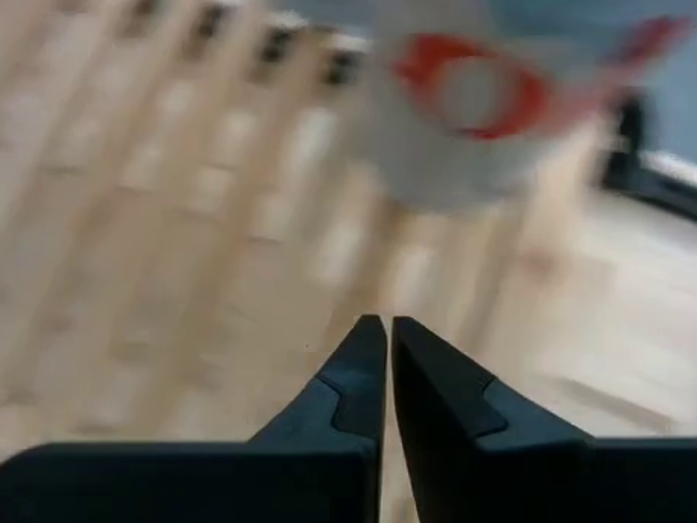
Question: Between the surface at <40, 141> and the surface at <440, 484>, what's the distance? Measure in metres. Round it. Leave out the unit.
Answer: 0.37

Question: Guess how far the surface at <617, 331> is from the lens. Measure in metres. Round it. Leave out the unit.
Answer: 0.34

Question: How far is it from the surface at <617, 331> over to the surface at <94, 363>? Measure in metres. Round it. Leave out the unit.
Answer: 0.33

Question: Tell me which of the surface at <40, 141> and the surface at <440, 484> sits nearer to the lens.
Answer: surface at <440, 484>

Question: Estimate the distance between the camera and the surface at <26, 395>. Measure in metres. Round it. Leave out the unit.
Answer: 0.17

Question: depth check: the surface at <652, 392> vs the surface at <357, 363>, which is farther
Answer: surface at <652, 392>

